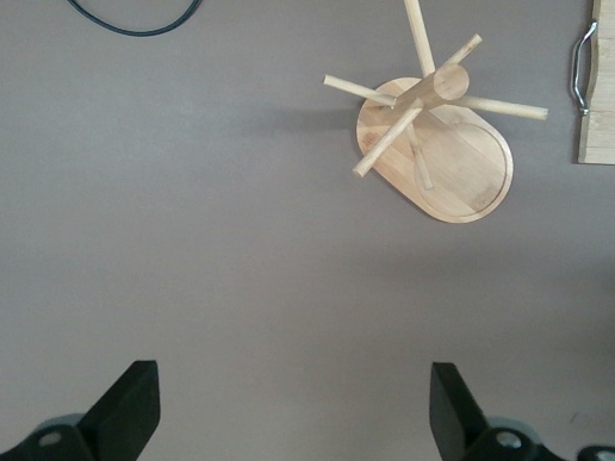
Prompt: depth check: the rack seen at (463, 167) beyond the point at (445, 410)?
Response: Yes

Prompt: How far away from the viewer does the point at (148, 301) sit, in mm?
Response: The depth is 635 mm.

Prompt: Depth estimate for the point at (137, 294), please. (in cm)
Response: That's 63.4 cm.

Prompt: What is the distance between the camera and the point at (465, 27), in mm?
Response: Around 566 mm.

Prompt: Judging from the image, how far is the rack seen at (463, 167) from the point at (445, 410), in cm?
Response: Roughly 50.1 cm in a straight line.

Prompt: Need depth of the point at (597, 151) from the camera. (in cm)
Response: 57.1 cm.

